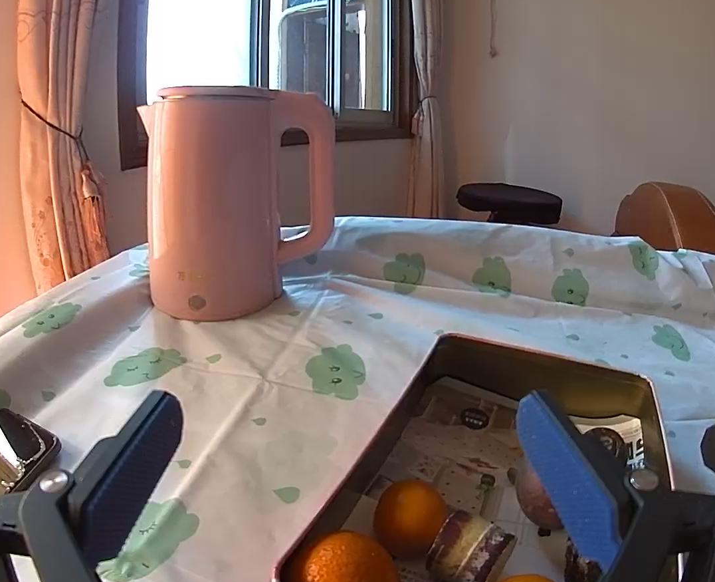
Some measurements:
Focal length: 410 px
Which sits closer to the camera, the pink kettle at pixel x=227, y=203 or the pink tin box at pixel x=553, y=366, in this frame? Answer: pink tin box
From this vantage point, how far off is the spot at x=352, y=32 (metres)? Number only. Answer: 1.815
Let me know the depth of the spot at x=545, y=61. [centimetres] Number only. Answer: 201.9
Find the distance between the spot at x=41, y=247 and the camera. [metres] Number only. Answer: 0.684
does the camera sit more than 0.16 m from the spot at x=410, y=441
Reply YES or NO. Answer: YES.
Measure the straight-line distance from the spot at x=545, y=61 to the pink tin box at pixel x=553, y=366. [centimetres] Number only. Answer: 252.3
